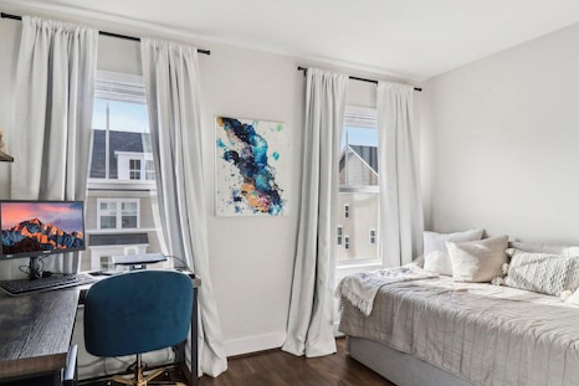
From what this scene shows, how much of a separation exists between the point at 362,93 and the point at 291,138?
93 cm

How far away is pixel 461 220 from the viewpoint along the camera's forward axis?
4012mm

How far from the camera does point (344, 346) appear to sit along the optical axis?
3.83 meters

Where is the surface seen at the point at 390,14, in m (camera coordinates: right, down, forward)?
(0.71, -1.25, 2.87)

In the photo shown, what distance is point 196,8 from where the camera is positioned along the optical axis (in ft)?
9.46

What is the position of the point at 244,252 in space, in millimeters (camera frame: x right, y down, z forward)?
(-365, 486, 3605)

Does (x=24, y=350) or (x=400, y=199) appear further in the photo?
(x=400, y=199)

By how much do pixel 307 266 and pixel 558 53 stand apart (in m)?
2.61

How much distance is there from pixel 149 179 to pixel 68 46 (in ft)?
3.45

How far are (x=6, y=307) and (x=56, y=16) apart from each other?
1.95 m

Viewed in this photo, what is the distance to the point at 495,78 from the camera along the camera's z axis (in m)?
3.61

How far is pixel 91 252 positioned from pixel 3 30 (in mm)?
1566

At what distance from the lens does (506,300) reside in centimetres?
268

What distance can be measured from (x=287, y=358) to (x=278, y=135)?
6.01 feet

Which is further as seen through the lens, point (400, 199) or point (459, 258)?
point (400, 199)

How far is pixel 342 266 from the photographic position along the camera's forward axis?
13.5ft

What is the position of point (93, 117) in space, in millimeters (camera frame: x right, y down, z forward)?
(-1408, -554, 3192)

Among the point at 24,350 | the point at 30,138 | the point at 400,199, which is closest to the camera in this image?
the point at 24,350

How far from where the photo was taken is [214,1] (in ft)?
9.13

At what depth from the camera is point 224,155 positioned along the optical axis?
349cm

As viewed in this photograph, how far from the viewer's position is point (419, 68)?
4079mm

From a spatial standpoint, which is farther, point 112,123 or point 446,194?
point 446,194

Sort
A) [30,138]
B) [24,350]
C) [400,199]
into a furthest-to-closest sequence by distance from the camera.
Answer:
1. [400,199]
2. [30,138]
3. [24,350]
